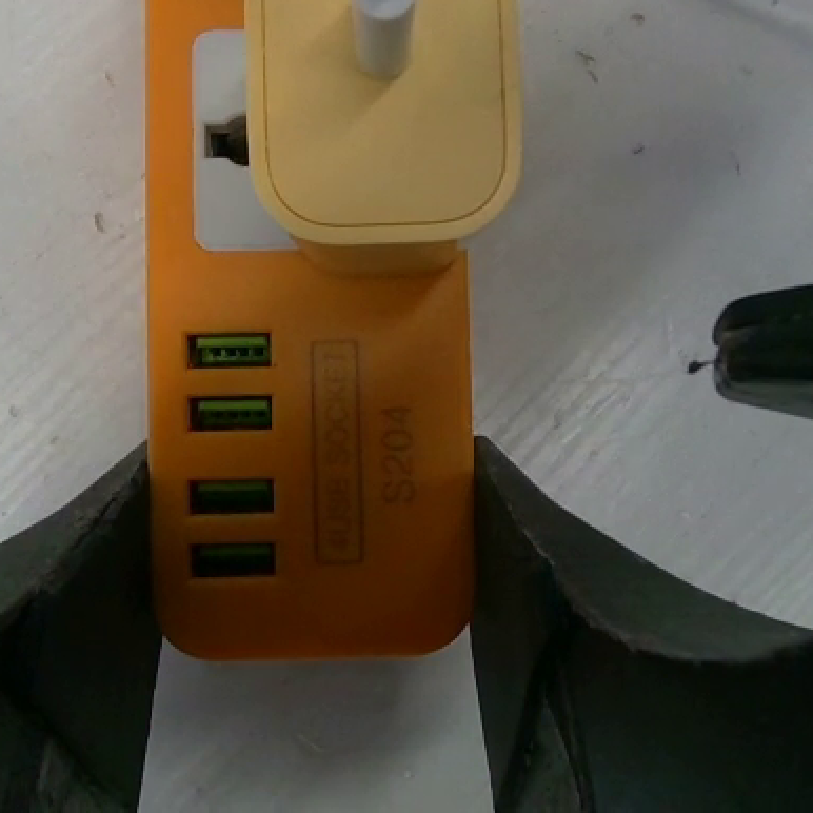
Input: Would a camera move just long enough to touch the orange power strip at pixel x=430, y=434 be too short to touch the yellow plug at pixel x=314, y=76?
Output: No.
Input: To crop the yellow plug at pixel x=314, y=76 out of the photo while keeping the orange power strip at pixel x=430, y=434, which edge should you trim from: top or bottom?
Output: Top.
